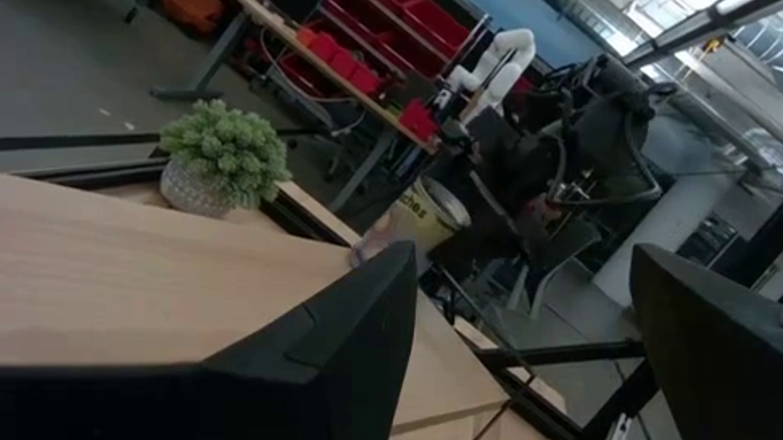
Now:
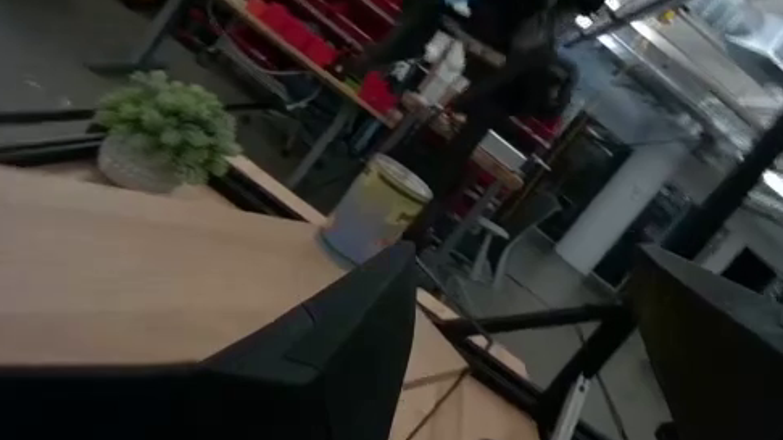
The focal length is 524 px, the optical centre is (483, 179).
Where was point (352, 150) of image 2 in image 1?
[392, 176]
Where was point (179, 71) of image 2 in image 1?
[234, 98]
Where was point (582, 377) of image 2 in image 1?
[624, 416]
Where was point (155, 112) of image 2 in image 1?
[214, 138]
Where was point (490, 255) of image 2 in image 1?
[528, 285]
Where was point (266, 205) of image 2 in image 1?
[312, 229]
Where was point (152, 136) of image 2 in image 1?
[210, 161]
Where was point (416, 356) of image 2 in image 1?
[458, 387]
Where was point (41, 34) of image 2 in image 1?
[110, 63]
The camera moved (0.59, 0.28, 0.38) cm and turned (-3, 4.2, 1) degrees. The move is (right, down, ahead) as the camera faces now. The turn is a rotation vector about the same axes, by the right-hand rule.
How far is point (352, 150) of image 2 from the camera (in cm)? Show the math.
In image 1: (392, 176)
Lens distortion: small
Corrected for the turn = (392, 176) rotated by (3, -4.2, -1) degrees = (351, 150)
Parallax in x = 351 - 352 = -1 px, too small to triangulate
Depth ≈ 378.5 cm
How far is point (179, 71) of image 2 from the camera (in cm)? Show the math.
In image 1: (234, 98)
Lens distortion: small
Corrected for the turn = (234, 98) rotated by (3, -4.2, -1) degrees = (181, 71)
Parallax in x = 181 - 179 = 2 px, too small to triangulate
Depth ≈ 385.0 cm
